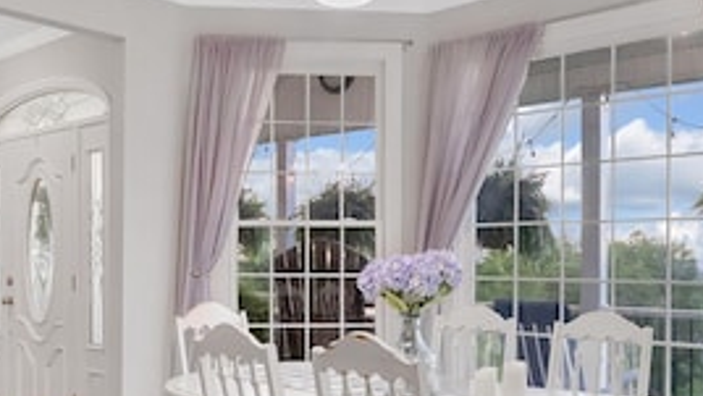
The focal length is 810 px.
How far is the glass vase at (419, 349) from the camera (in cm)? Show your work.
Endpoints: (407, 314), (433, 394)
Real size: about 30.2 cm
Apparent size = sqrt((433 - 407)^2 + (394 - 314)^2) = 84 px
Distance from the camera = focal length * real size / apparent size = 810 * 30.2 / 84 = 291.2 cm
